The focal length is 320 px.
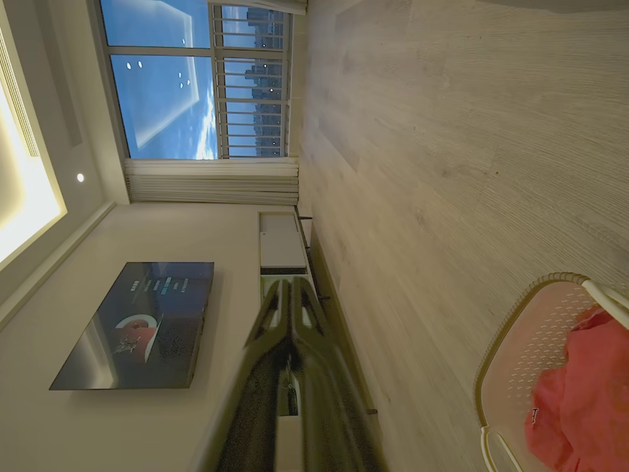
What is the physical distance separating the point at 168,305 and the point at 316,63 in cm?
235.2

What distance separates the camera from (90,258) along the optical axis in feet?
9.502

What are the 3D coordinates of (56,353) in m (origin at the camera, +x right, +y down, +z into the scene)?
(-1.651, 0.757, 1.935)

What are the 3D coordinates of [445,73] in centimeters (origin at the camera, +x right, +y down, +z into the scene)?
(35.1, -43.7, 89.8)

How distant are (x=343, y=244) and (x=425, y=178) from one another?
3.461 feet

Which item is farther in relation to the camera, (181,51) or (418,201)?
(181,51)

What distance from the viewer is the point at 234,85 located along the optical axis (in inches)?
154.24

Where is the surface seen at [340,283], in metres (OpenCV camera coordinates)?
(0.164, 0.310, 2.126)

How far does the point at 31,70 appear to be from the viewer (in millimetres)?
2810

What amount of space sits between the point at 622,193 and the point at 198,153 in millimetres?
4343

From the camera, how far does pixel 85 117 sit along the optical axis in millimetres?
3495

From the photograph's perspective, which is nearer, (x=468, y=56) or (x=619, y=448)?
(x=619, y=448)

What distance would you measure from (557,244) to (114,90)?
14.852ft

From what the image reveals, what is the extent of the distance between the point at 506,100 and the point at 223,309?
2.122 meters

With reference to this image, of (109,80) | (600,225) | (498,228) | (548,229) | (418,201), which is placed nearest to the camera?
(600,225)

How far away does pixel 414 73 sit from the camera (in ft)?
3.561

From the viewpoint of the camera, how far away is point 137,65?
12.335 feet

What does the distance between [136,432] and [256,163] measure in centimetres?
314.5

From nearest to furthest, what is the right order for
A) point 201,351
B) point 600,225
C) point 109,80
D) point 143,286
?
point 600,225
point 201,351
point 143,286
point 109,80

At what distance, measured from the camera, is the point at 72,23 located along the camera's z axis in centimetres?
314.0

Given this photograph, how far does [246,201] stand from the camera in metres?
4.109

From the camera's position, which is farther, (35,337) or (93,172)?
(93,172)

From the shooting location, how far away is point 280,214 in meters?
2.980
